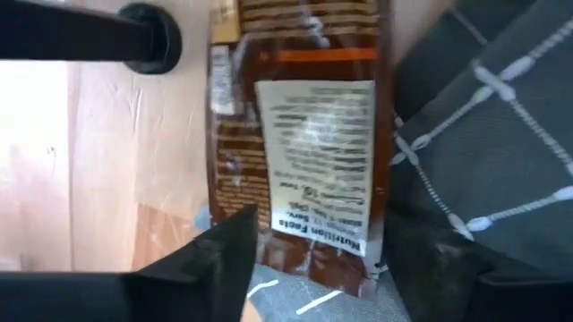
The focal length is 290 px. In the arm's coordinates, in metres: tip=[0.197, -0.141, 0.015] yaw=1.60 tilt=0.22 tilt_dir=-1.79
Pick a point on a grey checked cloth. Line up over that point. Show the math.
Grey checked cloth: pixel (501, 134)
Spot straight below the gripper: (315, 213)
Gap right in the image ≈ 0.050 m
Gap up in the image ≈ 0.036 m
Image right, in the arm's axes = (cos(yaw), sin(yaw)) = (cos(1.60), sin(1.60)) = (-0.029, 1.000)
Image up, in the arm's axes = (-sin(yaw), cos(yaw)) = (-1.000, -0.029)
Move = gap right × image right + gap up × image up = 0.050 × (-0.029, 1.000) + 0.036 × (-1.000, -0.029) = (-0.037, 0.049) m
New position = tip + move = (0.197, -0.141) + (-0.037, 0.049) = (0.160, -0.092) m
Length of the move = √((-0.037)² + 0.049²) = 0.061 m
Lined up before moving (within 0.02 m)? 0.061 ≥ 0.02, so no
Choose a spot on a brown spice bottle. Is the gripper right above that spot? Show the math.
Brown spice bottle: pixel (300, 153)
Spot straight below the gripper: (315, 213)
Gap right in the image ≈ -0.003 m
Gap up in the image ≈ 0.027 m
Image right, in the arm's axes = (cos(yaw), sin(yaw)) = (cos(1.60), sin(1.60)) = (-0.029, 1.000)
Image up, in the arm's axes = (-sin(yaw), cos(yaw)) = (-1.000, -0.029)
Move = gap right × image right + gap up × image up = -0.003 × (-0.029, 1.000) + 0.027 × (-1.000, -0.029) = (-0.027, -0.004) m
New position = tip + move = (0.197, -0.141) + (-0.027, -0.004) = (0.170, -0.145) m
Length of the move = √((-0.027)² + (-0.004)²) = 0.027 m
Lined up (within 0.02 m)? 0.027 ≥ 0.02, so no
